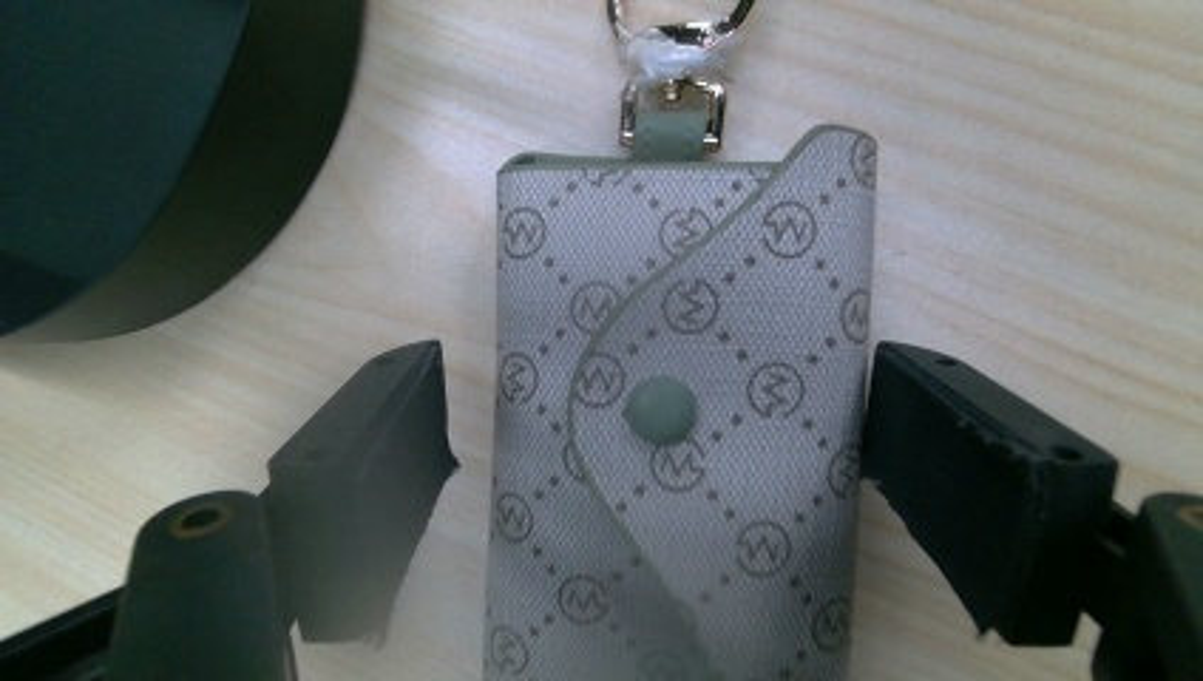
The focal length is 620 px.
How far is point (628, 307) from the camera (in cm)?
9.2
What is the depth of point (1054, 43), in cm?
10.7
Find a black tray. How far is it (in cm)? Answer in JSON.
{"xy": [126, 140], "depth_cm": 13.1}
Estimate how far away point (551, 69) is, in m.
0.120
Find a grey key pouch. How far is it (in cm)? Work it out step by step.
Pixel: (679, 427)
Opposite edges: (498, 399), (861, 409)
Size in the image = √((861 - 498)² + (409 - 399)²) = 363 px
Actual size ≈ 5.9 cm
Distance = focal length · actual size / size in the image = 620 · 5.9 / 363 = 10.1 cm
